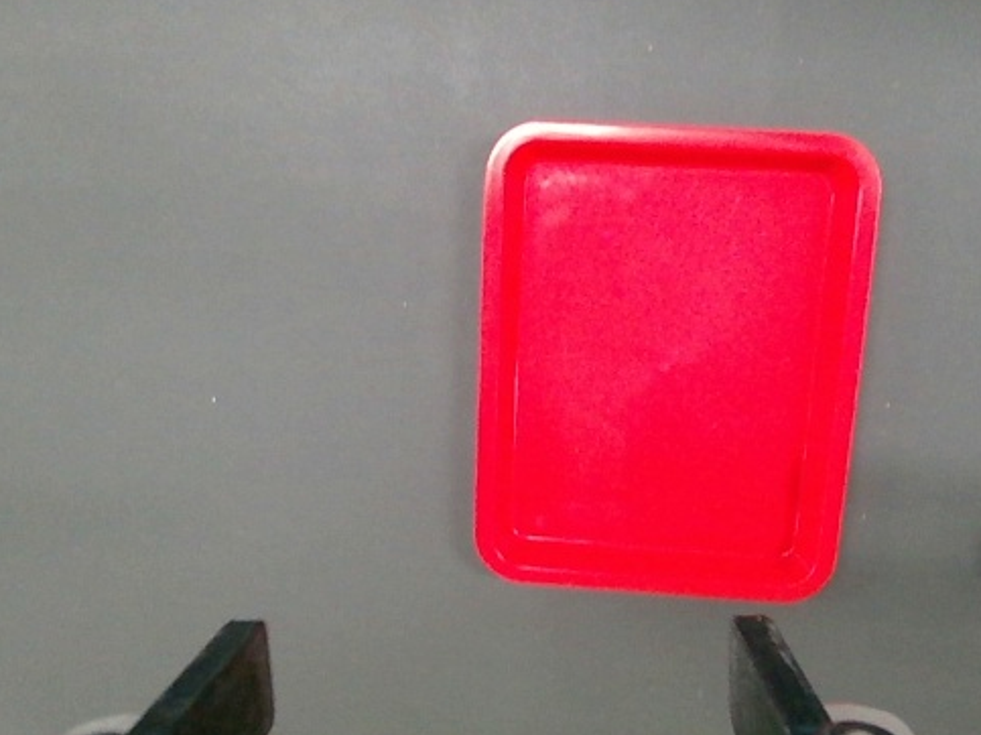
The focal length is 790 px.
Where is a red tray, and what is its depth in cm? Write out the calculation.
Location: (679, 271)
Opposite edges: (664, 591), (685, 128)
Size in pixels = sqrt((685 - 664)^2 + (591 - 128)^2) = 463 px
Actual size: about 33.5 cm
Depth = focal length * actual size / size in pixels = 790 * 33.5 / 463 = 57.2 cm
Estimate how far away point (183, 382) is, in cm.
60.9
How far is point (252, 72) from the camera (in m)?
0.564
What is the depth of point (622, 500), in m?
0.599
